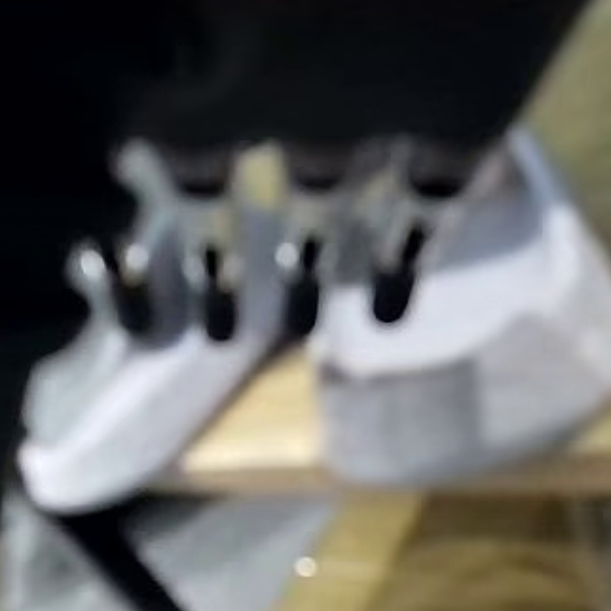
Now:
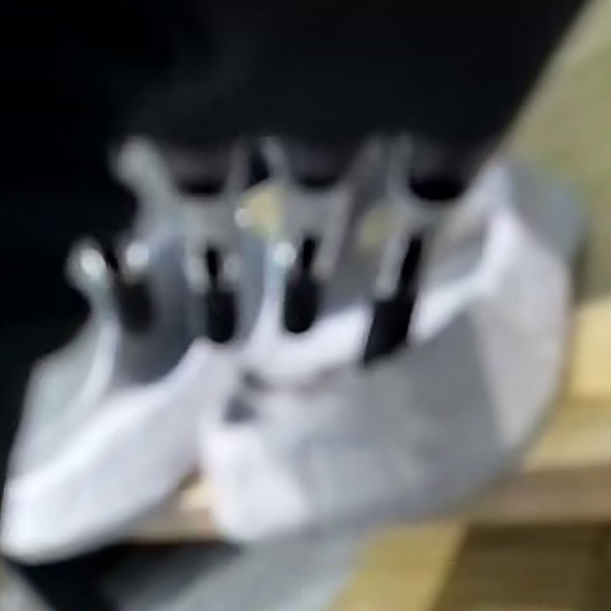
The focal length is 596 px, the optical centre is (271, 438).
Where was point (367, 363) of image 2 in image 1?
moved
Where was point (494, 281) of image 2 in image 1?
moved
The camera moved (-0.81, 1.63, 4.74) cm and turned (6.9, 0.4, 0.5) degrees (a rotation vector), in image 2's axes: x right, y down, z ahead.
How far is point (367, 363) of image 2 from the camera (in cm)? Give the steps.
In image 1: it moved, so can't triangulate
Depth by eye: about 17.0 cm
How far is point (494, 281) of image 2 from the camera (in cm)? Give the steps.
In image 1: it moved, so can't triangulate
Depth by eye: about 16.3 cm
